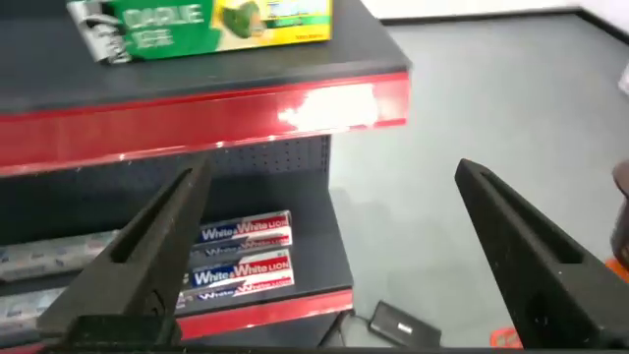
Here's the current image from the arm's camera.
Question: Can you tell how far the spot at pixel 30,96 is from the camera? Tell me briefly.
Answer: Looks like 0.223 m.

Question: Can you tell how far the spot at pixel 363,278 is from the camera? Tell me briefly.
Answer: Looks like 1.147 m.

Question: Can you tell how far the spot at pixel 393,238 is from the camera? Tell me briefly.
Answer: Looks like 1.249 m.

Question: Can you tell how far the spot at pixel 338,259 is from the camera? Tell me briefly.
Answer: Looks like 0.570 m.

